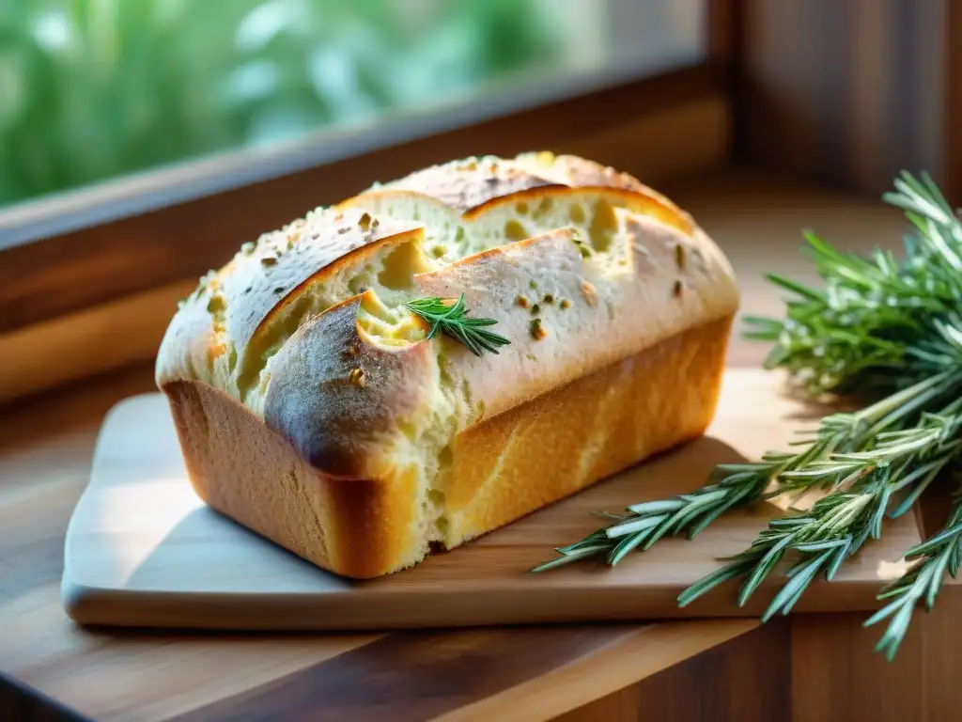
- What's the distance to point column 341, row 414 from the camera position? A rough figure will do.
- 74 cm
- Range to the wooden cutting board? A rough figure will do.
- 76 cm
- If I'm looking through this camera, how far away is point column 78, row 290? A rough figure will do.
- 98 cm
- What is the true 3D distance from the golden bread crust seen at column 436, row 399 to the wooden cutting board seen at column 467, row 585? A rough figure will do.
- 7 cm
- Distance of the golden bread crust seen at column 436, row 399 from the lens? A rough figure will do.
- 75 cm
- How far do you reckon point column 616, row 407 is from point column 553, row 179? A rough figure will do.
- 10 cm
